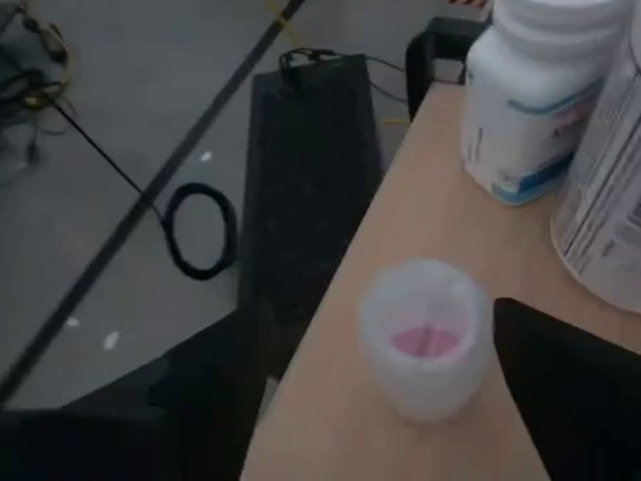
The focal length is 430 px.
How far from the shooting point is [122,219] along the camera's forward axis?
1584 millimetres

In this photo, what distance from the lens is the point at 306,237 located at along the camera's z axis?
0.741m

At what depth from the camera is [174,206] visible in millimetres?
1166

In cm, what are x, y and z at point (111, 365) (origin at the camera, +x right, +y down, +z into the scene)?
(-61.6, 37.0, 130.3)

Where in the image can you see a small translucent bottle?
(423, 336)

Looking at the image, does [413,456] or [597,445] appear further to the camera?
[413,456]

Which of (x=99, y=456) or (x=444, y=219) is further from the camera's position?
(x=444, y=219)

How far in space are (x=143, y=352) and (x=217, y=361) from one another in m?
1.363

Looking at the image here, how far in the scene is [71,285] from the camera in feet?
4.879

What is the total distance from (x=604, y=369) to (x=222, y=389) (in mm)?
63

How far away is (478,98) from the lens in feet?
0.472

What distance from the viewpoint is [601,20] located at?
11.4 cm

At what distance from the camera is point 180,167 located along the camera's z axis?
165.3 cm

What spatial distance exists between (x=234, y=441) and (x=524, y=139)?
4.93 inches

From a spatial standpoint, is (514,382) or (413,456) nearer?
(514,382)

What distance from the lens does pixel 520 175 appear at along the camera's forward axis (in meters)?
0.154

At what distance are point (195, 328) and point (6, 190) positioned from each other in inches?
44.11

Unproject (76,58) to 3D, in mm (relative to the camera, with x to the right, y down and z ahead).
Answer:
(-1194, -895, 2183)
